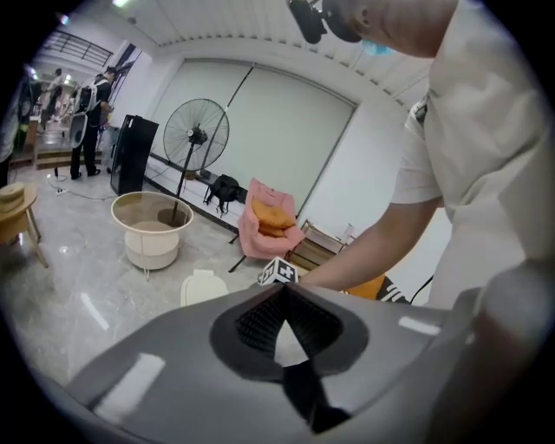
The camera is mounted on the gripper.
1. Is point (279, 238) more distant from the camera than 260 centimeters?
no
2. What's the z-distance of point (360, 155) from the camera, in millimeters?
Estimated at 1503 millimeters.
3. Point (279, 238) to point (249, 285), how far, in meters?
Somewhere around 0.577 meters.
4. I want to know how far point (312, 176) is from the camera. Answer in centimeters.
Estimated at 183.4 centimeters.
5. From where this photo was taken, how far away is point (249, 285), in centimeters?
Approximately 117.0 centimeters.
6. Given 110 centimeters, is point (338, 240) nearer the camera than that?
no
